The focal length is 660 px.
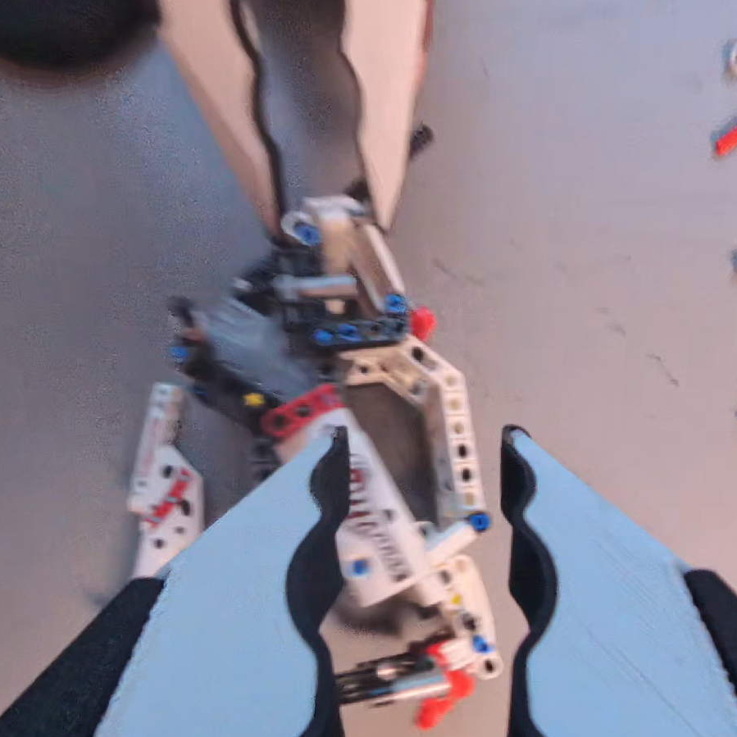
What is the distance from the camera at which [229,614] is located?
0.275 ft

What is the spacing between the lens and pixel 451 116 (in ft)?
0.948

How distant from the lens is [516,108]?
0.283 meters

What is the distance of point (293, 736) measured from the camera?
65 mm

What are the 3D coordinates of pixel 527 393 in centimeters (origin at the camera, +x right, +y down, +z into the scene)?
(6.3, 1.2, 25.7)

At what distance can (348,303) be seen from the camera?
22.1 centimetres

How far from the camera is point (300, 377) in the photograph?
0.701 ft

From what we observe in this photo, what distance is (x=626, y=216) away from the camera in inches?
10.32

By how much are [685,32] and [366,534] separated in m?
0.227

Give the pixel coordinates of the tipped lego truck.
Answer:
(376, 389)

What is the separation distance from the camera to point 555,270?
0.870 ft

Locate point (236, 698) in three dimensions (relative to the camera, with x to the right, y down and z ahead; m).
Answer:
(-0.015, 0.038, 0.071)
